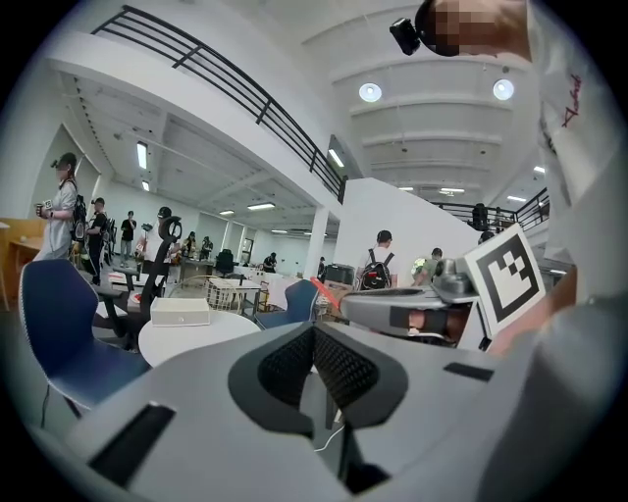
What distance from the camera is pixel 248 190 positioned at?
3.741 m

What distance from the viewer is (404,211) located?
3291 mm

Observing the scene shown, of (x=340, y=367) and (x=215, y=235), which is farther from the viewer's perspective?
(x=215, y=235)

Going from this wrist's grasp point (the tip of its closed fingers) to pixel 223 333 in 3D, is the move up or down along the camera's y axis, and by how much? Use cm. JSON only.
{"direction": "down", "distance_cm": 29.2}

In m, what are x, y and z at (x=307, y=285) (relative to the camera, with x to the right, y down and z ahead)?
(-0.053, 0.358, 1.465)

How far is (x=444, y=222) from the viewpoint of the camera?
278.5 centimetres

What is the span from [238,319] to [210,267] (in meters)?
3.711

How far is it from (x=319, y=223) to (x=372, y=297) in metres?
3.388

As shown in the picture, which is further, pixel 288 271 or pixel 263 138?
pixel 288 271

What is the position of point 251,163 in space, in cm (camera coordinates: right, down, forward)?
(-114.0, -163.1, 242.2)

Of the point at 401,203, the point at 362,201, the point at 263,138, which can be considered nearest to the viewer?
the point at 263,138

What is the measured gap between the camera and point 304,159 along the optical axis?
2.886 m

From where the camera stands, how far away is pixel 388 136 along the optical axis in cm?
457.5

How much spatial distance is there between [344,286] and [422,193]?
7559mm

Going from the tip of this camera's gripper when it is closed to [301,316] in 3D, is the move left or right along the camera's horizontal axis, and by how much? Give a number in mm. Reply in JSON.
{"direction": "left", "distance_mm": 114}

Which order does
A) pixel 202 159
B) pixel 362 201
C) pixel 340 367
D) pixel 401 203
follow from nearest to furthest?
1. pixel 340 367
2. pixel 202 159
3. pixel 401 203
4. pixel 362 201

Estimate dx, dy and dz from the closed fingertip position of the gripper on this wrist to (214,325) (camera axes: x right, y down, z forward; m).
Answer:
(-0.449, 0.283, 0.443)

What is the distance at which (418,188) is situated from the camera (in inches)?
259.31

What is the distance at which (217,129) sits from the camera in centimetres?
131.7

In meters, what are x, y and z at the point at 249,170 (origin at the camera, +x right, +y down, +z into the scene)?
(-1.277, -1.631, 2.659)

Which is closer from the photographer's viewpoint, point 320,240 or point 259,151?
point 259,151

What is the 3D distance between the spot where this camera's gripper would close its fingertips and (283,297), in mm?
2089

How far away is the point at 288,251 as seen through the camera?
6013mm

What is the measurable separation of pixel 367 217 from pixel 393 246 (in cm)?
104.2

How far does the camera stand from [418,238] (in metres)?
3.065

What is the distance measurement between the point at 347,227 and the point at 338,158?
360.4 centimetres

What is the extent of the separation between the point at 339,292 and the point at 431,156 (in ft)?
22.273
